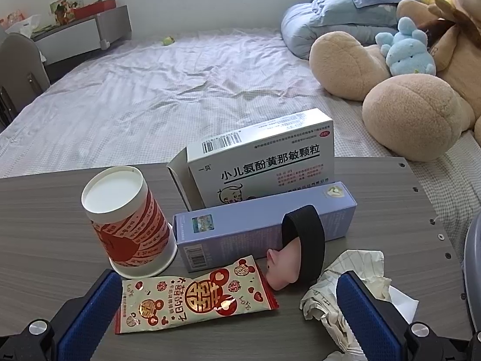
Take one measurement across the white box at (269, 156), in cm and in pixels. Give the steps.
Actual size ≈ 12.3 cm
Edge pixels: (191, 174), (333, 142)
Size in pixels = √((333 - 191)² + (174 - 142)²) = 146 px
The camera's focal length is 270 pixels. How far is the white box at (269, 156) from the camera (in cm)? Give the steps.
Depth = focal length · actual size / size in pixels = 270 · 12.3 / 146 = 22.7 cm
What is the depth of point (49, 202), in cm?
30.3
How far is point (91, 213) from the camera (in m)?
0.175
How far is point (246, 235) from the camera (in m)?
0.203
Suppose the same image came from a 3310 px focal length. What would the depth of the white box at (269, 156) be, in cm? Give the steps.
Depth = focal length · actual size / size in pixels = 3310 · 12.3 / 146 = 278.9 cm
